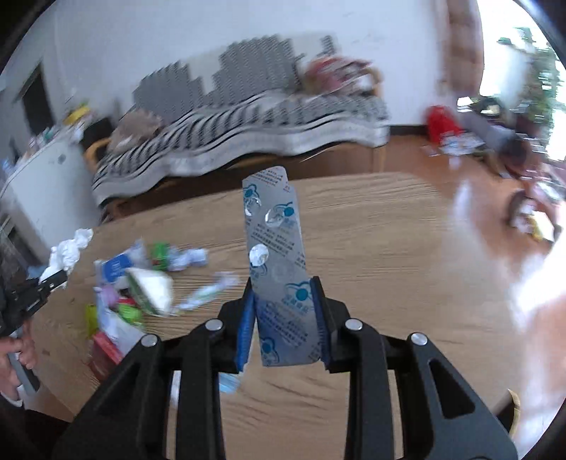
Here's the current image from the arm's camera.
Hey, which is nearer the camera, the wooden floor @ (406, 155) or the point @ (248, 128)?
=> The point @ (248, 128) sits closer.
camera to point (173, 228) distance pls
Round it.
=> 44 cm.
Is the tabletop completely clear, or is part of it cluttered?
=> Part of it is cluttered, with a pile of colourful packets and wrappers on the left side.
Is the point @ (276, 254) nearer to the point the photo was taken from than the blue-and-white packet @ (117, 268)?
=> yes
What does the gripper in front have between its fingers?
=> It is holding a pale grey-blue wrapper with teal markings.
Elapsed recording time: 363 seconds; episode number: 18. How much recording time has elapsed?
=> 363 seconds
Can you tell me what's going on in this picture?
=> A black gripper holds up a patterned wrapper over a wooden table with a pile of colourful packets, while another gripper shows at the left edge and a cushioned sofa-like seat stands behind.
